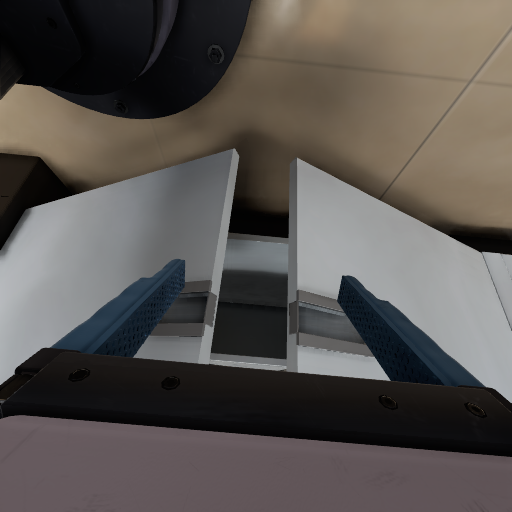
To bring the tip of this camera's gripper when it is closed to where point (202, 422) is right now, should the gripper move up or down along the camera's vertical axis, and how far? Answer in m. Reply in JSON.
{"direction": "down", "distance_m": 0.017}

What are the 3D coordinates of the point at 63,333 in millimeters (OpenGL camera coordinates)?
(-285, -115, -369)

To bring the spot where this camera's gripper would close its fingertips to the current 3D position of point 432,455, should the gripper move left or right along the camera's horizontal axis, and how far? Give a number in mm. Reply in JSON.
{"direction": "right", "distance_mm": 33}

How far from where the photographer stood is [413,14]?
36.3 centimetres

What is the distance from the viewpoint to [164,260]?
0.36 metres

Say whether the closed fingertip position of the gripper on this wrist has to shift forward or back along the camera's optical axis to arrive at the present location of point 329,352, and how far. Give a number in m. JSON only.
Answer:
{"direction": "forward", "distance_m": 0.098}

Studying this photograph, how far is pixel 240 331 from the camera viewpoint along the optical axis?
1.13m

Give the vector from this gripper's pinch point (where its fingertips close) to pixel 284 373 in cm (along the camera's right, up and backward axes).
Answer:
(0.3, -1.4, 13.3)

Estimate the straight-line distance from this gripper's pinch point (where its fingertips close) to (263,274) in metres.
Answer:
0.65

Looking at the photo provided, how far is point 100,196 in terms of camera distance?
0.52 m

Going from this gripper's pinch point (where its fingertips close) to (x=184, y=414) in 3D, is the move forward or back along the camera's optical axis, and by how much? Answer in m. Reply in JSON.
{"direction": "back", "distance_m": 0.149}

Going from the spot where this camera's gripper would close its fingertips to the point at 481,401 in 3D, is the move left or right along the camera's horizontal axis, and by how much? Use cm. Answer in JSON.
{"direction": "right", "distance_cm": 5.9}

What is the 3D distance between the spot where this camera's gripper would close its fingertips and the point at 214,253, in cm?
13.9

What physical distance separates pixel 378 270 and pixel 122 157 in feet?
2.16

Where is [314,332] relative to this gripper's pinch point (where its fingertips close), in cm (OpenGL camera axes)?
(7.2, -8.0, -12.1)

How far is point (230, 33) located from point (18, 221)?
64.7 centimetres

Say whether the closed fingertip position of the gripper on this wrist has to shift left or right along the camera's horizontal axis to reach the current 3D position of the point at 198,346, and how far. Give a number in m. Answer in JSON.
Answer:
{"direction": "left", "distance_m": 0.069}

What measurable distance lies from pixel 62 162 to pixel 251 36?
23.45 inches

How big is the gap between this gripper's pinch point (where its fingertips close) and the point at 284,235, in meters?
0.60

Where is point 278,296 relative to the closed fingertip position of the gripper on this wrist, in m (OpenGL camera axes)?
(0.090, -0.151, -0.849)
